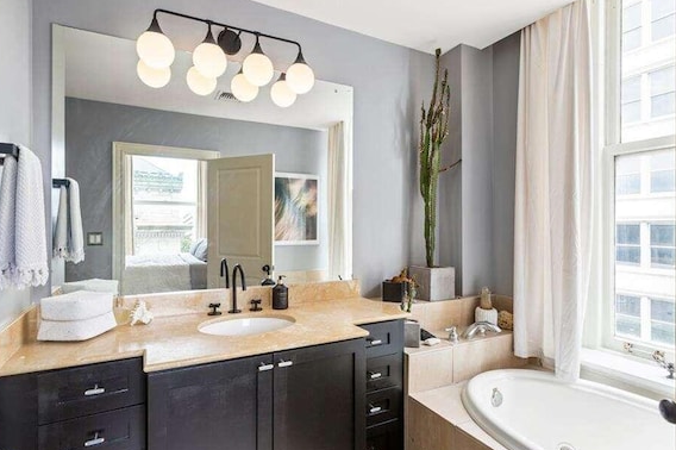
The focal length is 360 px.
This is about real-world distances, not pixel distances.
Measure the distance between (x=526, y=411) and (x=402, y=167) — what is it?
163 cm

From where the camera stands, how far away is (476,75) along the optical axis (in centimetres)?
258

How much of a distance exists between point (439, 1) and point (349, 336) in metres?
1.86

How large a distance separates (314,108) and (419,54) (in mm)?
966

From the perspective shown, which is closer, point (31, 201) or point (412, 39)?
point (31, 201)

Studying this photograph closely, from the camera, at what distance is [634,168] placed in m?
1.99

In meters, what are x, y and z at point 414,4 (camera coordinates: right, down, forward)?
(0.43, -1.24, 2.04)

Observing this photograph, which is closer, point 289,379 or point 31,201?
point 31,201

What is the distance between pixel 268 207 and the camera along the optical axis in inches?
82.8

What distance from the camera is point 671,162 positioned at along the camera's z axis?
1850mm

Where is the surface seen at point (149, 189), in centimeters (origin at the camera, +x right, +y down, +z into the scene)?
(-94, -17, 176)

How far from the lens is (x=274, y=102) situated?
2.09 m

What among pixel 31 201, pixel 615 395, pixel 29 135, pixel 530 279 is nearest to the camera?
pixel 31 201

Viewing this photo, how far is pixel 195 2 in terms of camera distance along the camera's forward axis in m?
1.84

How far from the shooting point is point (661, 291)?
1.89 meters

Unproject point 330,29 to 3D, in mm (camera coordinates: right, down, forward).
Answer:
(-53, -1231, 2259)

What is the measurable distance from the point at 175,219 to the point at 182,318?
1.63 ft

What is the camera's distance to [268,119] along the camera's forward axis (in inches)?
82.2

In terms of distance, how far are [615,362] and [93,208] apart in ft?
9.16

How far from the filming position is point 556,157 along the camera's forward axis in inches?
84.3

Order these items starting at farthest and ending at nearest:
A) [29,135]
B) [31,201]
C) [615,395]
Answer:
[615,395] > [29,135] > [31,201]

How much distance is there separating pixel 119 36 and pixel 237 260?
124 cm

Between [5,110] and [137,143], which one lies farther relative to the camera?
[137,143]
